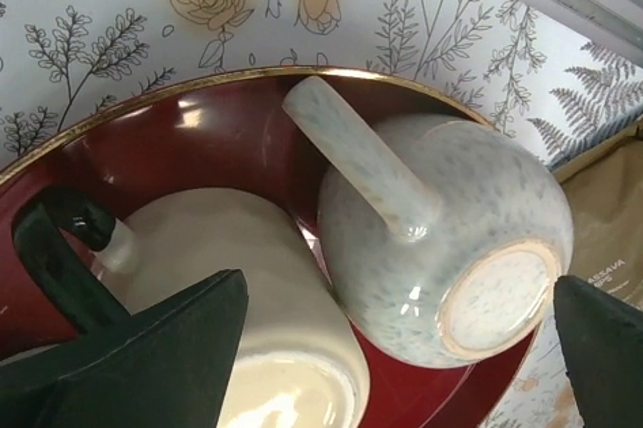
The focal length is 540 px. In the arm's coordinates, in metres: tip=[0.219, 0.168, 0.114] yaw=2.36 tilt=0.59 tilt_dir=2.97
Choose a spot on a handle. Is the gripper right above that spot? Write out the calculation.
Handle: at (405, 203)
Going straight down, the gripper lands at: (340, 219)
Offset right in the image ≈ 0.013 m
Offset up in the image ≈ 0.013 m
Image right, in the arm's axes = (cos(yaw), sin(yaw)) = (cos(2.36), sin(2.36)) = (-0.710, 0.704)
Image up, in the arm's axes = (-sin(yaw), cos(yaw)) = (-0.704, -0.710)
Move = offset right × image right + offset up × image up = 0.013 × (-0.710, 0.704) + 0.013 × (-0.704, -0.710) = (-0.018, 0.000) m
New position = tip + move = (0.219, 0.168) + (-0.018, 0.000) = (0.201, 0.168) m
Distance to move = √((-0.018)² + 0.000²) = 0.018 m
Lined up (within 0.02 m)? 0.018 < 0.02, so yes
